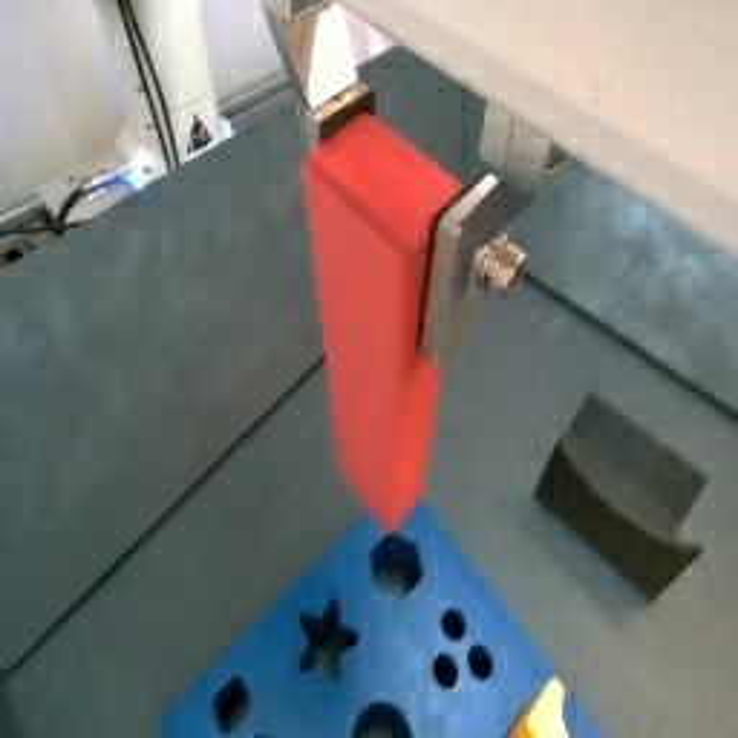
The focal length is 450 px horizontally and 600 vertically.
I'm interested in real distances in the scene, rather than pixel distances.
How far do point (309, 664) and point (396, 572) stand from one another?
101 millimetres

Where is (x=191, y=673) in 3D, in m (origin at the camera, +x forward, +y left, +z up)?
(0.363, 0.137, -0.183)

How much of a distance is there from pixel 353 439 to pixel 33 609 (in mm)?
335

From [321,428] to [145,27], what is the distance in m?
0.383

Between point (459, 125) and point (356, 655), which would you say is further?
point (459, 125)

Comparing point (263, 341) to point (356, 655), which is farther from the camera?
point (263, 341)

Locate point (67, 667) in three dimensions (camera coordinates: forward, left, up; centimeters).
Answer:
(36.3, 23.8, -18.0)

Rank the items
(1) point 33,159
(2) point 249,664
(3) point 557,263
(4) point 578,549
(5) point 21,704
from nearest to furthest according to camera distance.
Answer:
(2) point 249,664
(5) point 21,704
(4) point 578,549
(3) point 557,263
(1) point 33,159

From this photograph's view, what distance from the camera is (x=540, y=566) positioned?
1.357 feet

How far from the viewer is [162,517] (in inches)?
16.90

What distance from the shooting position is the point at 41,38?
734 mm

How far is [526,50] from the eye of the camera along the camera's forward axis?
0.231 ft

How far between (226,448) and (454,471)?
234 mm

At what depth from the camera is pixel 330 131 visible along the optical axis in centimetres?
12.7

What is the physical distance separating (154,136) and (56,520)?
1.187 ft

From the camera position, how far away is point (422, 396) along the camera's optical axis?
16.6 cm

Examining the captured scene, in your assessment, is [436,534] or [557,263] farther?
[557,263]

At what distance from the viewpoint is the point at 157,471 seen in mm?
425

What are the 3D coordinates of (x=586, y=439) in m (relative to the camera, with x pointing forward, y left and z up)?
(0.473, -0.238, -0.053)

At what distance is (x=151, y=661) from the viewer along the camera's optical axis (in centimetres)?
36.6

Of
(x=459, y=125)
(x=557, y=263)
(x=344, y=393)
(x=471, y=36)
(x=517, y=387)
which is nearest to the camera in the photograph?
(x=471, y=36)

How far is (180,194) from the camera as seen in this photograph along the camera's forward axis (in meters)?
0.443

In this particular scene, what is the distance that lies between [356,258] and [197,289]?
366 millimetres
